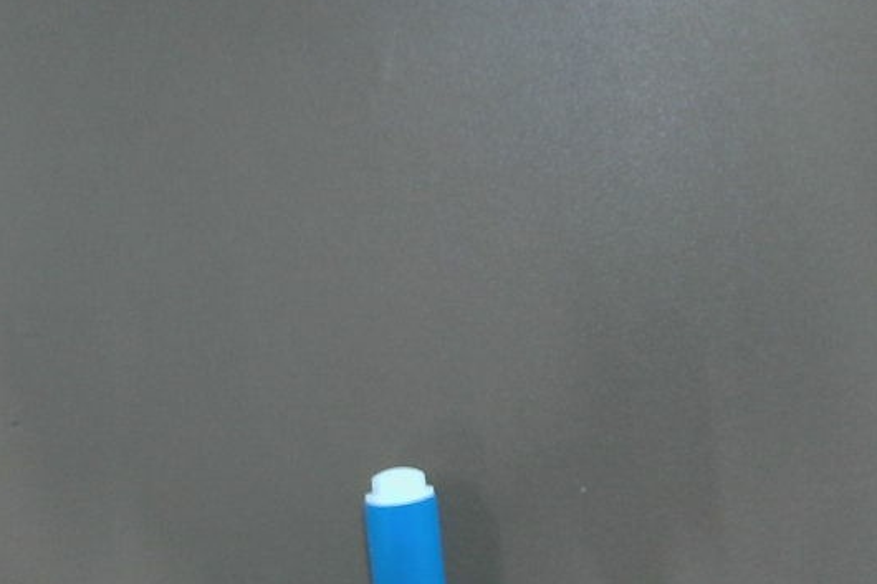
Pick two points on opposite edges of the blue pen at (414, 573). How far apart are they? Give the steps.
True size ≈ 1.4 cm
Opposite edges: (372, 578), (442, 571)
Apparent size = √((442 − 372)² + (578 − 571)²) = 70 px
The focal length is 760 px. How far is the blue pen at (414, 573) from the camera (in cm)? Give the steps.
Depth = focal length × true size ÷ apparent size = 760 × 1.4 ÷ 70 = 15.2 cm
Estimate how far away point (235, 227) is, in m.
0.19
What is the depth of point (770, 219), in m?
0.18
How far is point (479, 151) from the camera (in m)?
0.19
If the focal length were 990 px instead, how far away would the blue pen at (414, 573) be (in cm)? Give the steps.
Depth = focal length × true size ÷ apparent size = 990 × 1.4 ÷ 70 = 19.8 cm
